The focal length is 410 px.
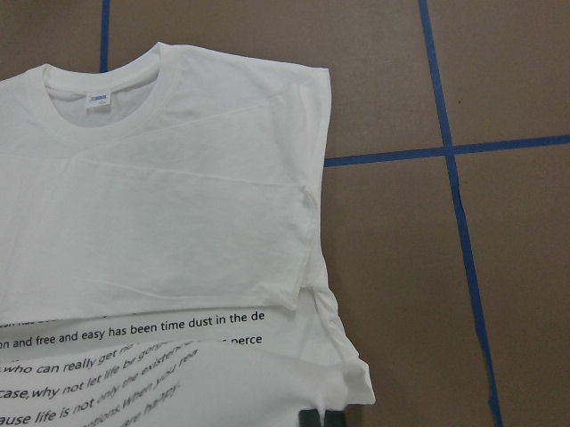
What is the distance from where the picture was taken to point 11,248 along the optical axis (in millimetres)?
455

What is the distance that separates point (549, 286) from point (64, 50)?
622 mm

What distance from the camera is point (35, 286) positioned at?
1.452ft

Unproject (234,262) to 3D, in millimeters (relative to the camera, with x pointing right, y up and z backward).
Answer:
(-54, -54, -435)

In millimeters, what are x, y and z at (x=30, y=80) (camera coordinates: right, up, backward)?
(-318, 164, -512)

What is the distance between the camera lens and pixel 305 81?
47.9 centimetres

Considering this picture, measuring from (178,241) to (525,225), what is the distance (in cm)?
36.4

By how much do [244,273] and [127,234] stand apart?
0.14m

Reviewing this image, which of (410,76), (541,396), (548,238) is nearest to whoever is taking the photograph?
(541,396)

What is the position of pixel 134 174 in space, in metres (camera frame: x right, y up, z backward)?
(-0.173, 0.043, -0.469)

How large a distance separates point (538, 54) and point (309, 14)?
0.27 m

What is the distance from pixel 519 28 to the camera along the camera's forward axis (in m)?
0.48

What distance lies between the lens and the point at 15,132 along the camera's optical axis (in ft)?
1.62

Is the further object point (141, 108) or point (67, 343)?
point (141, 108)

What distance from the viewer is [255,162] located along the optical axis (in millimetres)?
460

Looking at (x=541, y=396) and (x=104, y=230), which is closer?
(x=541, y=396)

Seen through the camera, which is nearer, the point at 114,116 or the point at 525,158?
the point at 525,158

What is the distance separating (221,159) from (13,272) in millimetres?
257

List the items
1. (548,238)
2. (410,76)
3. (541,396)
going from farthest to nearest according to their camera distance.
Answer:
(410,76) → (548,238) → (541,396)

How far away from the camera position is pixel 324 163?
45.8 centimetres

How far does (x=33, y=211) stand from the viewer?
0.47 m

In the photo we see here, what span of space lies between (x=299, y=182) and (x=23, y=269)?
316 millimetres

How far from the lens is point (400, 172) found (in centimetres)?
44.9
